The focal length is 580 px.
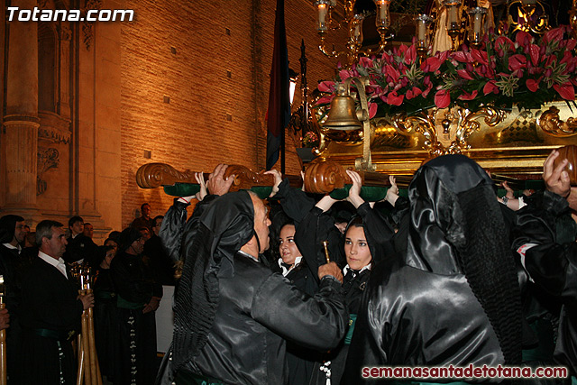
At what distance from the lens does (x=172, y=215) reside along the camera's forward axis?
3.93m

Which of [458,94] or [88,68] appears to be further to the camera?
[88,68]

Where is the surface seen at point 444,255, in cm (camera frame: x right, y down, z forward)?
(60, 24, 224)

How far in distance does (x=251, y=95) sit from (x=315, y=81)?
430 centimetres

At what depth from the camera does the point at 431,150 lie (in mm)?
4270

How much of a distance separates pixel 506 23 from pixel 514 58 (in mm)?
2194

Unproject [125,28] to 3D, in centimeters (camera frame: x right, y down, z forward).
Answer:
(-330, -333, 1184)

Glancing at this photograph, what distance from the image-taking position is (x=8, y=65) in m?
9.24

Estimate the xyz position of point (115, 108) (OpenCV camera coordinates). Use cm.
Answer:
(-331, -161, 1120)

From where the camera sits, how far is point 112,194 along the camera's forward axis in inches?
431

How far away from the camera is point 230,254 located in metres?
2.59

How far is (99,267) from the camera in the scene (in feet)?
25.2

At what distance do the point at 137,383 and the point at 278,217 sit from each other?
11.5 ft

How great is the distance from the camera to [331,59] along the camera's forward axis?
2105 centimetres

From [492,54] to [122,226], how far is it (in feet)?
29.0

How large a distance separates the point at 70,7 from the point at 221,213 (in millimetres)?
9285

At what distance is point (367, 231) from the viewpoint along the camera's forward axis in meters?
3.26

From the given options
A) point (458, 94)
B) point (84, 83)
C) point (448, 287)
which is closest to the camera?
point (448, 287)

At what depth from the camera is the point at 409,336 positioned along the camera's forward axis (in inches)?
89.9

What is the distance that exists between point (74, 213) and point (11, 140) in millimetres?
1645

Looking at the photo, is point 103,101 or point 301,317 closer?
point 301,317

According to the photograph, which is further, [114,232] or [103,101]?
[103,101]

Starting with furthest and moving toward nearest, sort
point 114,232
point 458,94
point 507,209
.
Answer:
point 114,232 → point 458,94 → point 507,209
